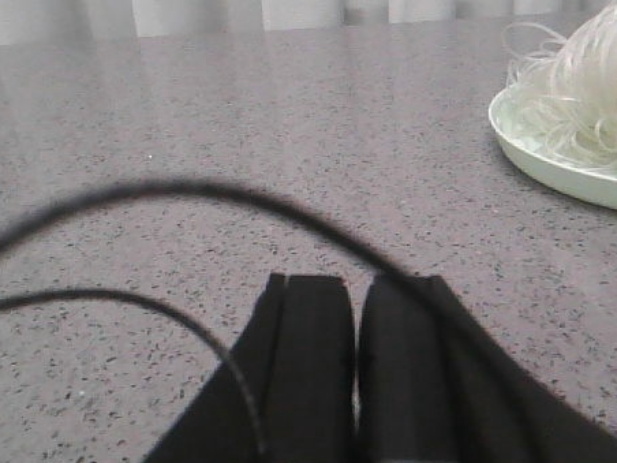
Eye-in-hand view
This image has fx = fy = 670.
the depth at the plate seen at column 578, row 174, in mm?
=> 297 mm
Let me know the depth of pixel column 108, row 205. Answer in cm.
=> 35.7 cm
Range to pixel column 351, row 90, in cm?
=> 48.8 cm
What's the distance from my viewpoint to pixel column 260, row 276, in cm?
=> 28.4 cm
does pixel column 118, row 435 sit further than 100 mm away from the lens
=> Yep
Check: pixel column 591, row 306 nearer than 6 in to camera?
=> Nope
